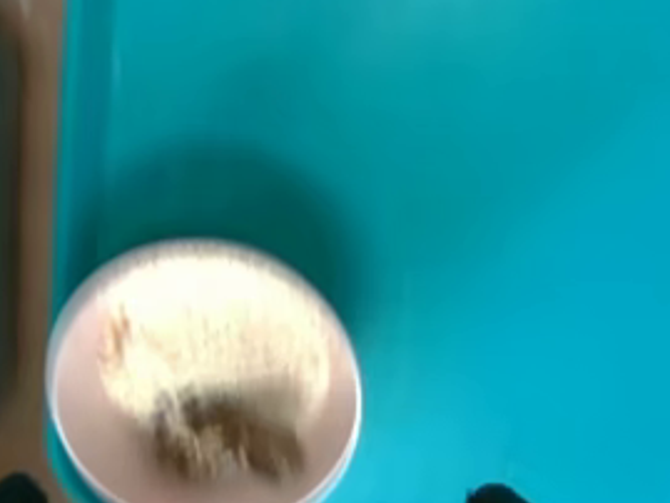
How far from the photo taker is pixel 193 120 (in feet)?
1.039

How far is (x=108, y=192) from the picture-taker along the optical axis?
325mm

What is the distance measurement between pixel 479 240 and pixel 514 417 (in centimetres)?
8.1

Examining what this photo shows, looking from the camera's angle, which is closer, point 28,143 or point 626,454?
point 28,143

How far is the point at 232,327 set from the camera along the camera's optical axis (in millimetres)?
329

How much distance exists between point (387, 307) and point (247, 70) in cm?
11.2

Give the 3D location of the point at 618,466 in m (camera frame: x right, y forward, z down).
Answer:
(0.121, 0.364, 0.093)

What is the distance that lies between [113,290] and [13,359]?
6.8 centimetres

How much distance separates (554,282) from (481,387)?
0.054 m

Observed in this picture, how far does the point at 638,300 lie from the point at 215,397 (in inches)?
6.98

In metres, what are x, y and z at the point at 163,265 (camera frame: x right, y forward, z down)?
(-0.069, 0.319, 0.005)

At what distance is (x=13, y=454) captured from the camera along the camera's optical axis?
0.361 metres

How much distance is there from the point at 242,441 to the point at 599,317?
0.507 feet

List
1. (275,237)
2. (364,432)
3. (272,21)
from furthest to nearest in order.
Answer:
1. (364,432)
2. (275,237)
3. (272,21)

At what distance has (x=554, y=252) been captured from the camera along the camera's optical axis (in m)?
0.334

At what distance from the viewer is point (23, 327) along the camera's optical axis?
34.3cm

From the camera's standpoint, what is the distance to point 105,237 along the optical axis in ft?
1.086

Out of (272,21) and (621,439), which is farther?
(621,439)

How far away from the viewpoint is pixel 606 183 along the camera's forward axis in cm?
32.6

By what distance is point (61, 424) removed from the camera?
0.307 m

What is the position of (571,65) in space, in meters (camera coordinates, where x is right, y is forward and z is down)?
(0.088, 0.312, -0.070)

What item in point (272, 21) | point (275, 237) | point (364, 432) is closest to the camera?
point (272, 21)

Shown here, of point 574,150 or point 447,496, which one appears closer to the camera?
point 574,150
